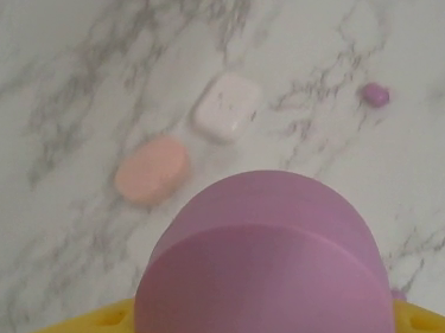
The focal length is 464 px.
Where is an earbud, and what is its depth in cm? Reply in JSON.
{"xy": [374, 94], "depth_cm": 36.3}
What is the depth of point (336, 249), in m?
0.063
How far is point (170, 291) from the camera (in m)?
0.066
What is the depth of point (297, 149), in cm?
36.5
